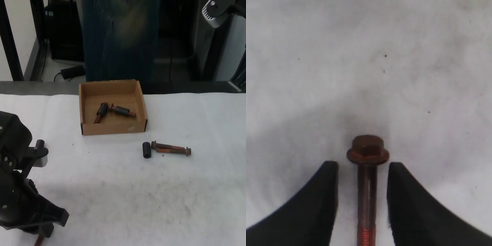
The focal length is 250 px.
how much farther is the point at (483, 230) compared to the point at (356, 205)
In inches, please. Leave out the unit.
1.3
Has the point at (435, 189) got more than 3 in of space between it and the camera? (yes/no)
yes
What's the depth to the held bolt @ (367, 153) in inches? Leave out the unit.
4.5
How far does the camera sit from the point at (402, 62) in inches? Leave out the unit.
4.9
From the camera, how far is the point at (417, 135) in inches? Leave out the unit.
5.4
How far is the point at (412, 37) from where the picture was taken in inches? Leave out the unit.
4.8
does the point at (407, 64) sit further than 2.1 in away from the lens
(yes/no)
yes
